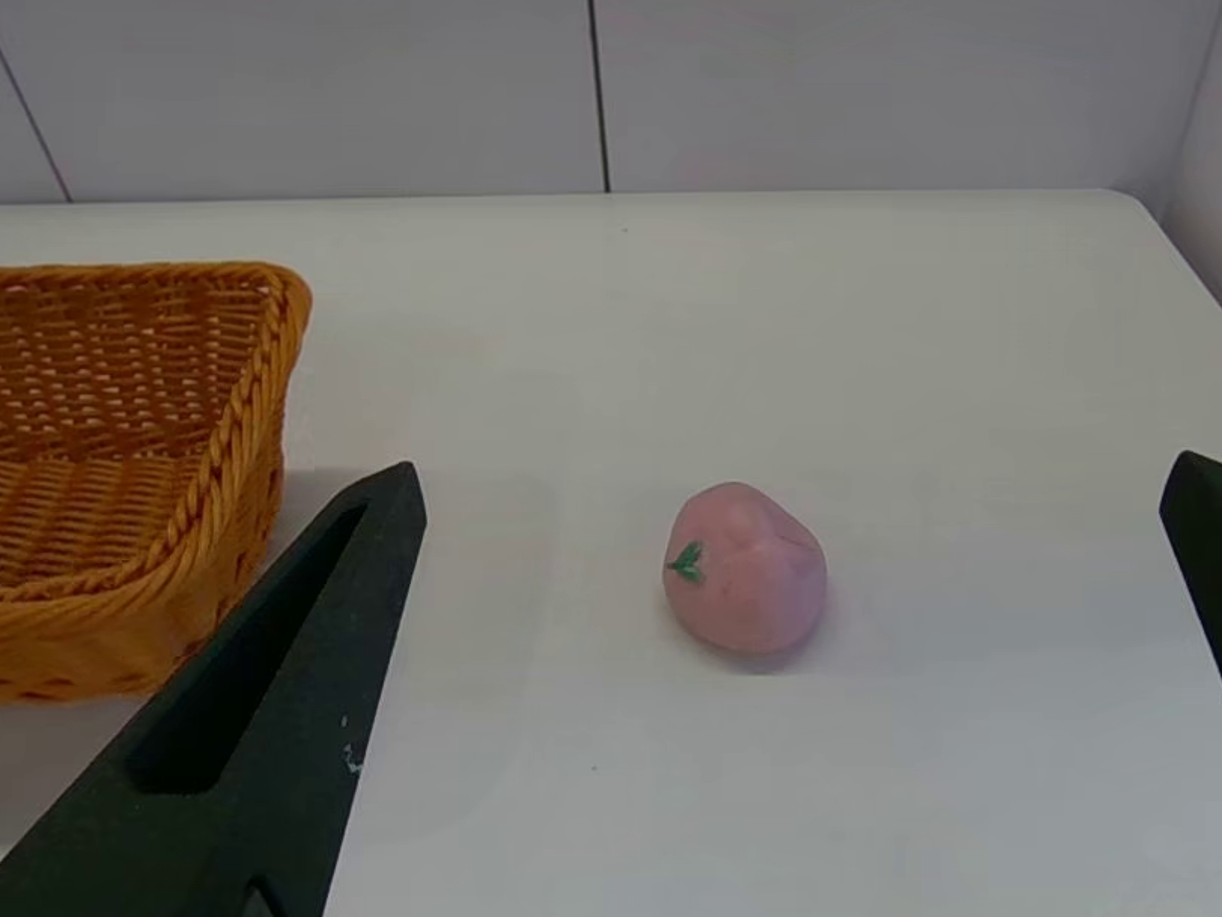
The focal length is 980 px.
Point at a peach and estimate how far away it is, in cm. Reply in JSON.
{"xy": [745, 569], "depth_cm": 30.8}
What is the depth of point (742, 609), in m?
0.311
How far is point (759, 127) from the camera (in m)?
0.636
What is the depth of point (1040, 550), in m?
0.376
